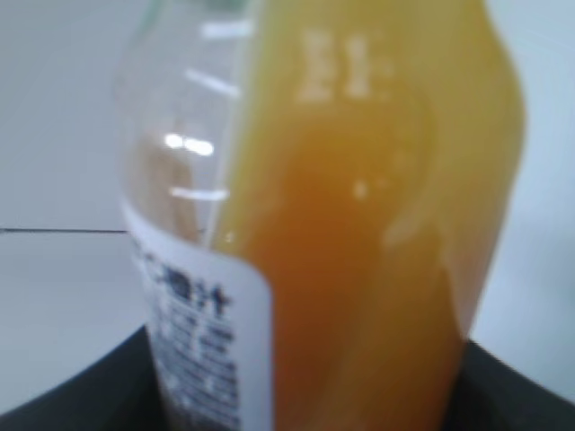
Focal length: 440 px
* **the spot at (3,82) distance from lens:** 29 centimeters
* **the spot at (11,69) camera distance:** 29 centimeters
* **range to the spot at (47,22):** 30 centimeters
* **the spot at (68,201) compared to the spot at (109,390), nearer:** the spot at (109,390)
